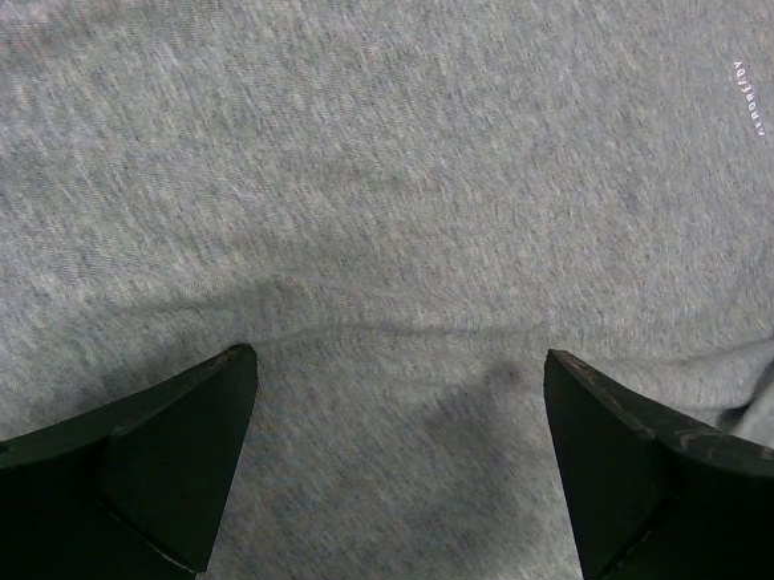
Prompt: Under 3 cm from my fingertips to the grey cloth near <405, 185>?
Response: No.

